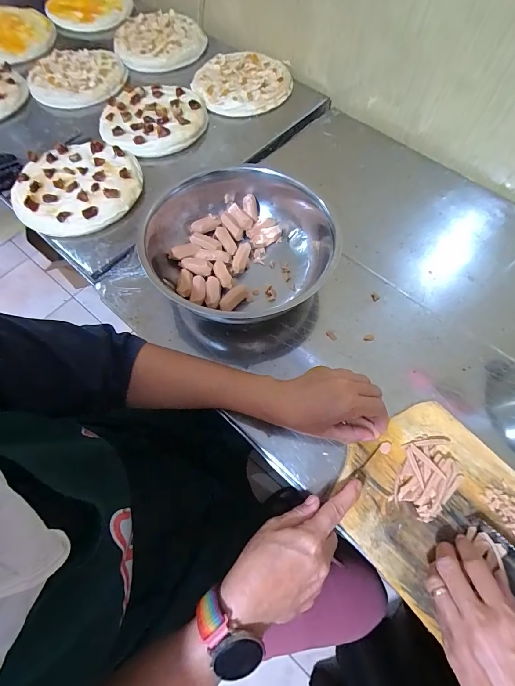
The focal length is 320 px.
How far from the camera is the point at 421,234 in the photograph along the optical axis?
0.64 metres

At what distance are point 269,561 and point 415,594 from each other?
0.17 meters

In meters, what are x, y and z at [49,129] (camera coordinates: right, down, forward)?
(-0.429, -0.441, 0.667)

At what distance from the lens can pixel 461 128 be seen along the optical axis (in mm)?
549

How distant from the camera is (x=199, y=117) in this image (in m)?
0.61

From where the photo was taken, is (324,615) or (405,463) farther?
(324,615)

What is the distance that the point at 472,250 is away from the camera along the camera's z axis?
2.056ft

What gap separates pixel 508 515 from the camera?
340 millimetres

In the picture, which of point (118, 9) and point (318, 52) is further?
point (118, 9)

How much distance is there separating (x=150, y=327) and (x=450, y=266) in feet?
1.95

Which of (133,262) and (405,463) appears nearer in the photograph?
(405,463)

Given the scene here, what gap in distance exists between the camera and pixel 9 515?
0.14m

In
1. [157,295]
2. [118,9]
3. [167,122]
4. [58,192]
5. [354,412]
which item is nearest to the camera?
[354,412]

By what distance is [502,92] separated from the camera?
479 mm

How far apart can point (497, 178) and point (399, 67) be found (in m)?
0.25

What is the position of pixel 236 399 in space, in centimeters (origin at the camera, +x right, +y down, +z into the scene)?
(-2.2, 6.1, 34.8)

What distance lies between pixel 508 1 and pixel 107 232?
62.9 cm

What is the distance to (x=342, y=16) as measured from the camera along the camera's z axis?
640 millimetres

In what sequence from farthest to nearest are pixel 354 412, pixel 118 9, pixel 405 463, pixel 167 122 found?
pixel 118 9 → pixel 167 122 → pixel 405 463 → pixel 354 412

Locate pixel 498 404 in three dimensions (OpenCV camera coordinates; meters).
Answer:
(0.400, 0.102, 0.535)

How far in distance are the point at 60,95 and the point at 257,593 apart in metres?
0.92

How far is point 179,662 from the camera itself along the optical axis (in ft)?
0.86

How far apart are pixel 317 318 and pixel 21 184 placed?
0.52 m
